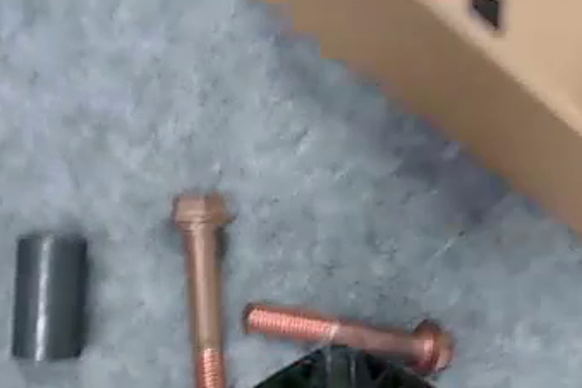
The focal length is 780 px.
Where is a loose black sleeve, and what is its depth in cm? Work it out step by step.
Position in the image: (52, 292)
Opposite edges: (48, 360), (54, 232)
Span in pixels = √((54 − 48)² + (360 − 232)²) = 128 px
Physical span ≈ 3.4 cm
Distance from the camera = focal length × physical span / span in pixels = 780 × 3.4 / 128 = 20.7 cm
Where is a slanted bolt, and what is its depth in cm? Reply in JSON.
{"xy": [201, 304], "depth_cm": 22.8}
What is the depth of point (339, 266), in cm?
25.9
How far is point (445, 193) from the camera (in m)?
0.278
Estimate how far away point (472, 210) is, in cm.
28.3
